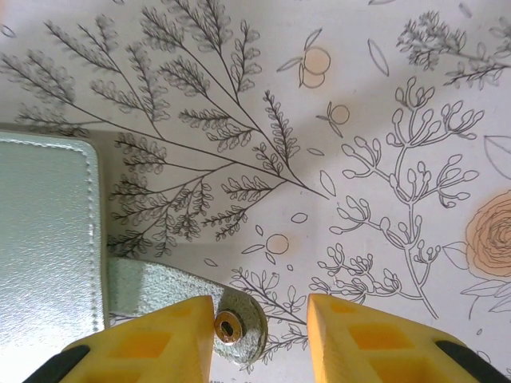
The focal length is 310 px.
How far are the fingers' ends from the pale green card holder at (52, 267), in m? 0.084 meters
